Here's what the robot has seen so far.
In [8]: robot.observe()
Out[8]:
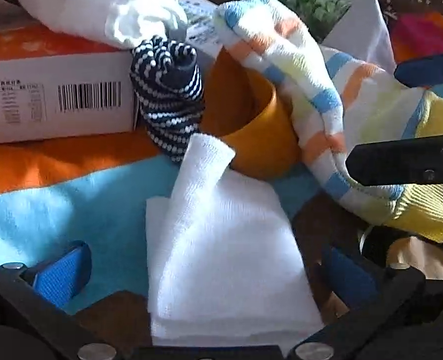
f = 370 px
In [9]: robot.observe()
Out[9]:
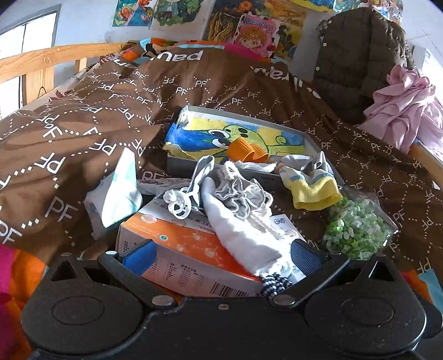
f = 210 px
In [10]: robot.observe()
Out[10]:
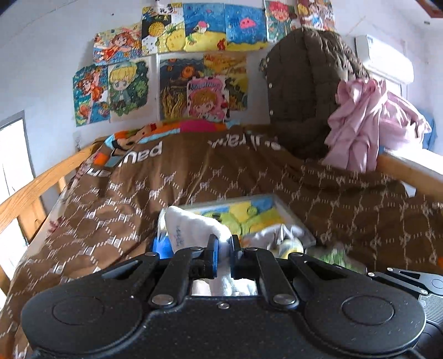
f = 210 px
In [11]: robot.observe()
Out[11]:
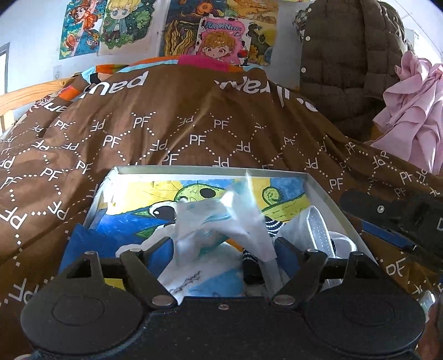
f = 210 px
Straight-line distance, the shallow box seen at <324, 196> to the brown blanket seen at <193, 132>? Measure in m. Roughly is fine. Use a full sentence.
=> The vector from the shallow box seen at <324, 196> to the brown blanket seen at <193, 132> has a length of 0.27 meters.
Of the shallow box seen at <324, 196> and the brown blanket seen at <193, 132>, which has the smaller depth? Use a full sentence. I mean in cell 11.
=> Of the shallow box seen at <324, 196> and the brown blanket seen at <193, 132>, nearest the camera position is the shallow box.
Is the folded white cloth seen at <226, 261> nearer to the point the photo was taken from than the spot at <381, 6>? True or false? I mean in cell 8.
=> true
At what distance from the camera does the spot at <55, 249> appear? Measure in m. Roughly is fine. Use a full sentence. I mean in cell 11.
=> Looking through the camera, the spot at <55, 249> is about 0.16 meters away.
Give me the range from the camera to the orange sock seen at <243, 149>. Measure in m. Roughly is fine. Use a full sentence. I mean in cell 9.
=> The distance between the lens and the orange sock seen at <243, 149> is 0.35 meters.
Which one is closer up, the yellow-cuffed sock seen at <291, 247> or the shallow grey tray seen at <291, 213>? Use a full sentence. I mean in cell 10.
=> Of the yellow-cuffed sock seen at <291, 247> and the shallow grey tray seen at <291, 213>, the one in front from the camera's view is the yellow-cuffed sock.
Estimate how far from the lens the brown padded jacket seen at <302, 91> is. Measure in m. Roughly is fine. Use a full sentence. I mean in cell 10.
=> The brown padded jacket seen at <302, 91> appears at a camera distance of 0.79 meters.
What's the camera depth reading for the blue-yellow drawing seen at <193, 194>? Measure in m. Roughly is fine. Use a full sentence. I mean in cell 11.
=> In camera coordinates, the blue-yellow drawing seen at <193, 194> has a depth of 0.32 meters.
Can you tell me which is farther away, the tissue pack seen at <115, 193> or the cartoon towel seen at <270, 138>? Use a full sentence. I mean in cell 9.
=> Of the tissue pack seen at <115, 193> and the cartoon towel seen at <270, 138>, the more remote from the camera is the cartoon towel.
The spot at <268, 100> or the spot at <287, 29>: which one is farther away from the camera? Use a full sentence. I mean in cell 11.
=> Of the spot at <268, 100> and the spot at <287, 29>, the one sitting further away is the spot at <287, 29>.
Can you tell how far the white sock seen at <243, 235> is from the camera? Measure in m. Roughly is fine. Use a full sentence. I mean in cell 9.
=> The white sock seen at <243, 235> sits 0.17 meters from the camera.
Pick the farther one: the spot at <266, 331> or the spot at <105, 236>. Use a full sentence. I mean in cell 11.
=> Out of the spot at <266, 331> and the spot at <105, 236>, the one further from the camera is the spot at <105, 236>.
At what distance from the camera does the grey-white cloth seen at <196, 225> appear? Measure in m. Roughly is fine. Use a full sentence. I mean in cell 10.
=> The camera depth at the grey-white cloth seen at <196, 225> is 0.15 meters.
